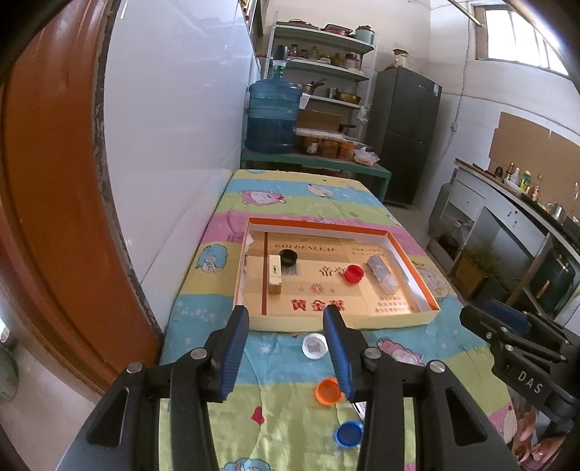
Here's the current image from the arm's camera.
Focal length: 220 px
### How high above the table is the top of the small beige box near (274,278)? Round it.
1 inch

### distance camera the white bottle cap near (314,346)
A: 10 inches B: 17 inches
A

